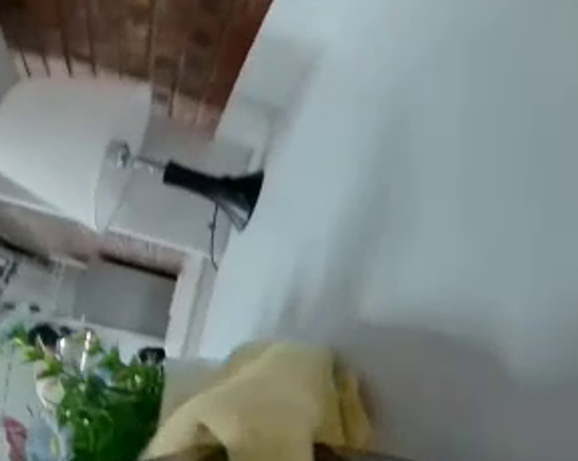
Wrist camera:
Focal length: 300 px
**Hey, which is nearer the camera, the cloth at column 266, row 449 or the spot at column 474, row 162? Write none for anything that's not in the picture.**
cloth at column 266, row 449

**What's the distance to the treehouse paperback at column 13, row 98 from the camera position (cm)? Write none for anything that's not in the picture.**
none

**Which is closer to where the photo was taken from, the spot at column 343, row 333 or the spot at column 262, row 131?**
spot at column 343, row 333

